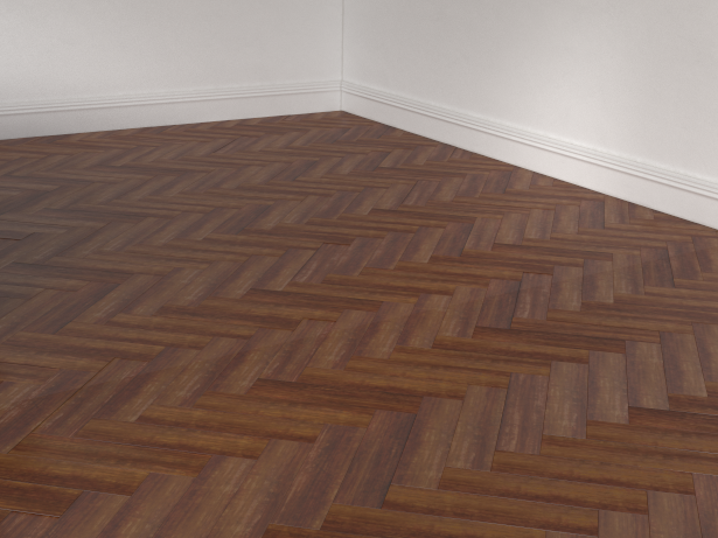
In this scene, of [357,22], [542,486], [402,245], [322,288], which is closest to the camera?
[542,486]

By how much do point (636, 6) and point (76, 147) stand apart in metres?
3.67

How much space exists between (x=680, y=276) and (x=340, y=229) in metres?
1.68

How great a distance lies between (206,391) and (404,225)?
211cm

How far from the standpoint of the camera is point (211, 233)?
5.12m

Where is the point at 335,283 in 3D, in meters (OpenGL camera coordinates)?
(-0.10, -0.06, -4.48)

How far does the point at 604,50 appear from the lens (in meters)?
5.89

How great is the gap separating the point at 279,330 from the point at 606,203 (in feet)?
8.55

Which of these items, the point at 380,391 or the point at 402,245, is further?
the point at 402,245

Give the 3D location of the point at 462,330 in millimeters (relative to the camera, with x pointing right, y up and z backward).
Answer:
(403, -239, -3993)

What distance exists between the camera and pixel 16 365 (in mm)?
3624

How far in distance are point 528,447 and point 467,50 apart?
14.2 ft

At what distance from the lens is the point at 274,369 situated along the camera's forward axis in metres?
3.63

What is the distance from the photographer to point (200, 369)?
142 inches

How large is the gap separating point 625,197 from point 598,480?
3250mm

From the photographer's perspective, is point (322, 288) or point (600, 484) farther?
point (322, 288)

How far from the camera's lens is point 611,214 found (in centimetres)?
563

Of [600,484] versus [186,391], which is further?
[186,391]

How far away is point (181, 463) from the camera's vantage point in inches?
118

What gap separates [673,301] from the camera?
4.34 m

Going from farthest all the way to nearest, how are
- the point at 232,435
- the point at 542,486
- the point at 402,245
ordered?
the point at 402,245, the point at 232,435, the point at 542,486

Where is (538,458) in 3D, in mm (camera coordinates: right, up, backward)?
(534, -562, -3057)

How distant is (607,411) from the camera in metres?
3.35
